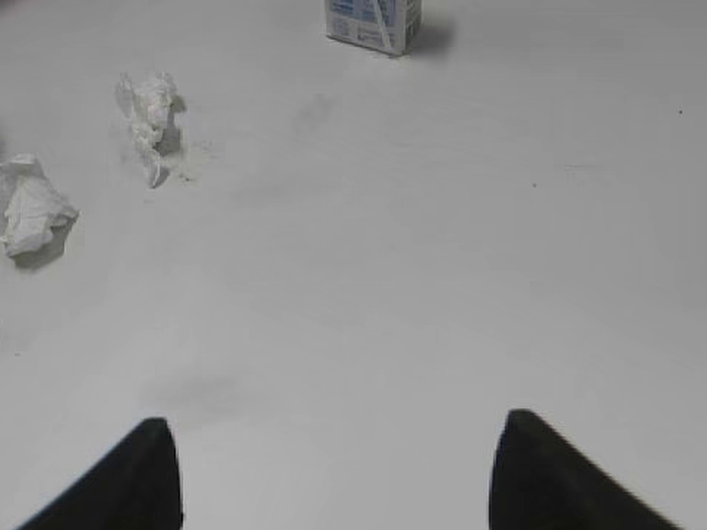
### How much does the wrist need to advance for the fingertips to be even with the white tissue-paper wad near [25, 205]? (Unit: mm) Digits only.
323

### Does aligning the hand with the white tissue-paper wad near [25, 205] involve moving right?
no

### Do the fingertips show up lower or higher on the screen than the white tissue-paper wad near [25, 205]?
lower

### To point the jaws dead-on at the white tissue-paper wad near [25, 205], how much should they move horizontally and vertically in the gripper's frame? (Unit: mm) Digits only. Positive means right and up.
(-179, -39)

